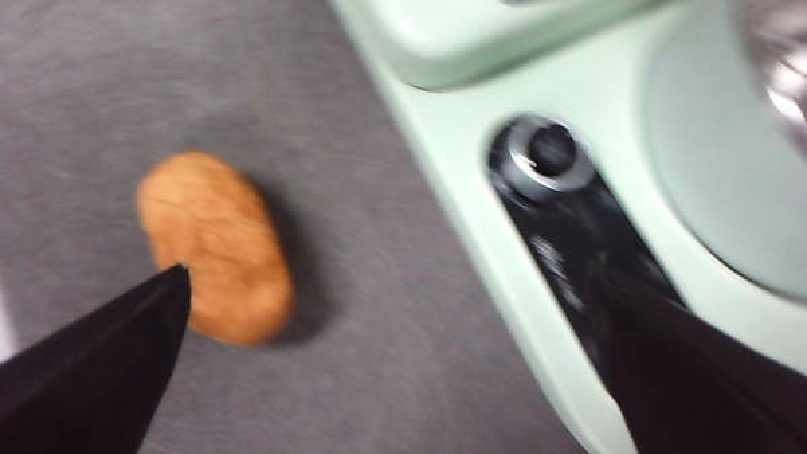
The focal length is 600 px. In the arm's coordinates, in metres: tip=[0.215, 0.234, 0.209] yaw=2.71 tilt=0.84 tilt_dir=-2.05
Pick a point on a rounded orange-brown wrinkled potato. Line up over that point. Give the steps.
Rounded orange-brown wrinkled potato: at (214, 245)
Where the gripper would land: (364, 374)
Error right in the picture ≈ -0.065 m
Error up in the picture ≈ 0.044 m
Picture right, in the arm's axes = (cos(yaw), sin(yaw)) = (cos(2.71), sin(2.71)) = (-0.908, 0.418)
Picture up, in the arm's axes = (-sin(yaw), cos(yaw)) = (-0.418, -0.908)
Move = error right × picture right + error up × picture up = -0.065 × (-0.908, 0.418) + 0.044 × (-0.418, -0.908) = (0.041, -0.067) m
New position = tip + move = (0.215, 0.234) + (0.041, -0.067) = (0.256, 0.167) m
Distance to move = √(0.041² + (-0.067)²) = 0.079 m
Lined up before moving (within 0.02 m)? 0.079 ≥ 0.02, so no
